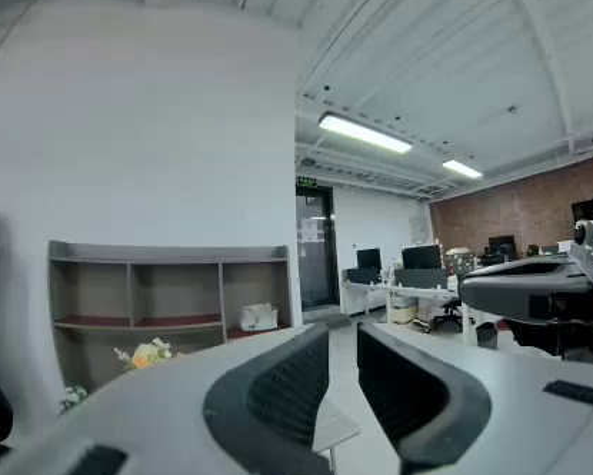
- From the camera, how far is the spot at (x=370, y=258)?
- 3262 millimeters
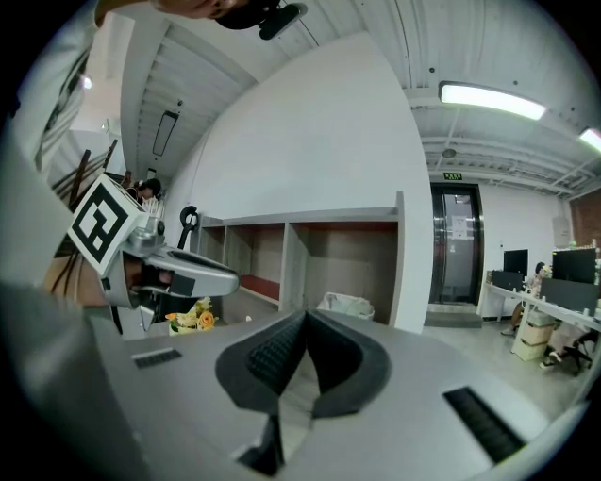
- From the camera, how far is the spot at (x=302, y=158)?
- 502 millimeters
